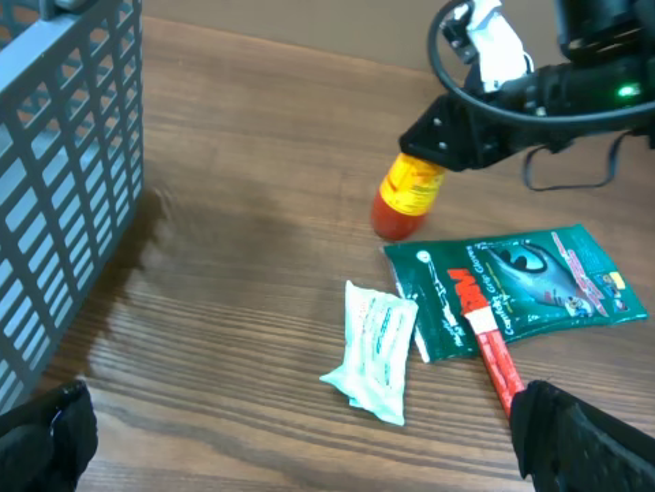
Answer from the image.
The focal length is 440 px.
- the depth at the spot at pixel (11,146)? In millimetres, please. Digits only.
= 213
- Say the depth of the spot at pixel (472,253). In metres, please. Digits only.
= 0.524
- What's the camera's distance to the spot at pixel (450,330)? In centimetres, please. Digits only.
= 45.6
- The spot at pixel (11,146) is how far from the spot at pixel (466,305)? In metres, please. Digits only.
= 0.415
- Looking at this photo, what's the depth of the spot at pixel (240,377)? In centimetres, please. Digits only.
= 39.8
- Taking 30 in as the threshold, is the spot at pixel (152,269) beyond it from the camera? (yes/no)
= No
